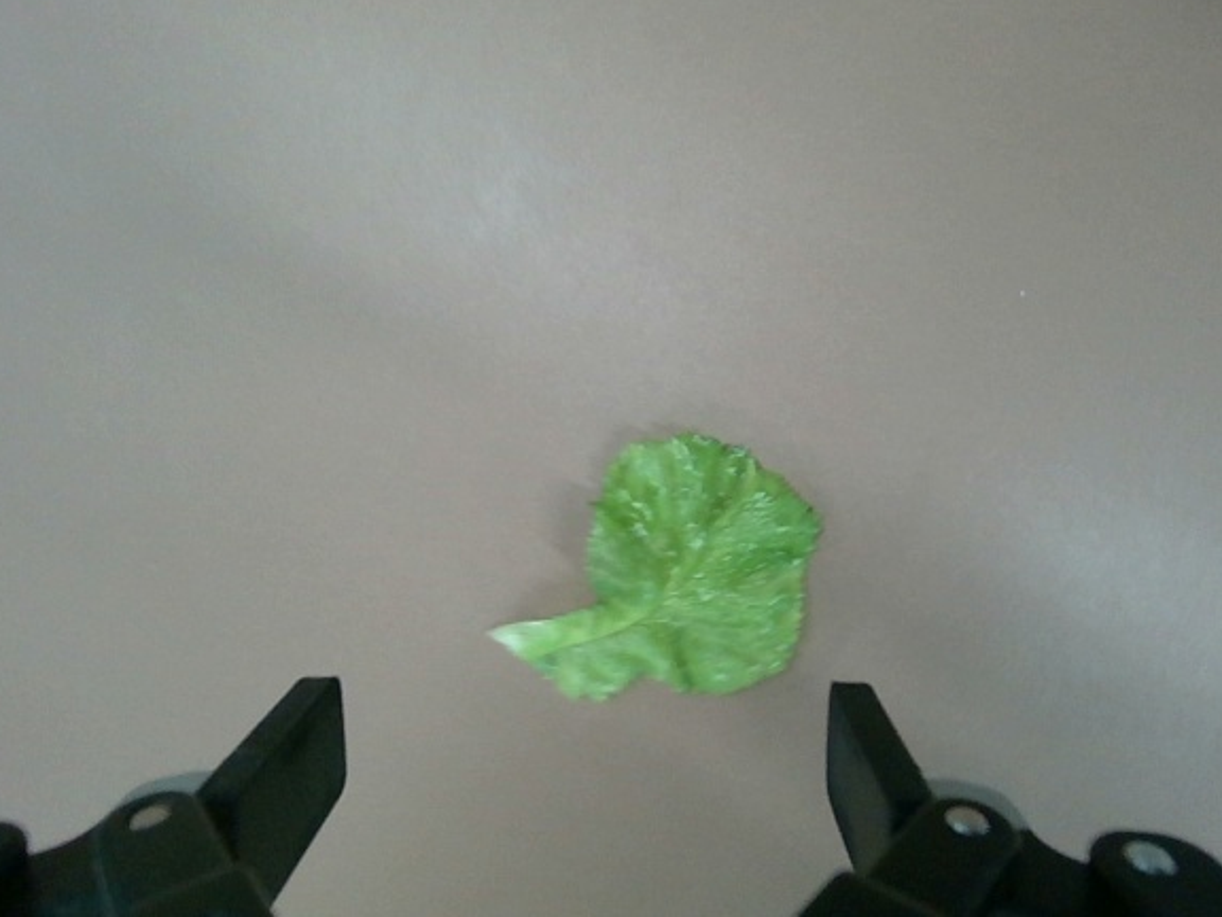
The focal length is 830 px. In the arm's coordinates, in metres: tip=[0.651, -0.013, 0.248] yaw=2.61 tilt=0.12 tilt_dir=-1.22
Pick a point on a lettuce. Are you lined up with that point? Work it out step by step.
Lettuce: pixel (703, 540)
Spot straight below the gripper: (663, 537)
Gap right in the image ~ 0.019 m
Gap up in the image ~ -0.001 m
Image right, in the arm's axes = (cos(yaw), sin(yaw)) = (cos(2.61), sin(2.61)) = (-0.862, 0.507)
Image up, in the arm's axes = (-sin(yaw), cos(yaw)) = (-0.507, -0.862)
Move = gap right * image right + gap up * image up = 0.019 * (-0.862, 0.507) + (-0.001) * (-0.507, -0.862) = (-0.016, 0.010) m
Target = tip + move = (0.651, -0.013) + (-0.016, 0.010) = (0.635, -0.003) m
Length of the move = sqrt((-0.016)**2 + 0.010**2) = 0.019 m
Lined up (within 0.02 m)? 0.019 < 0.02, so yes
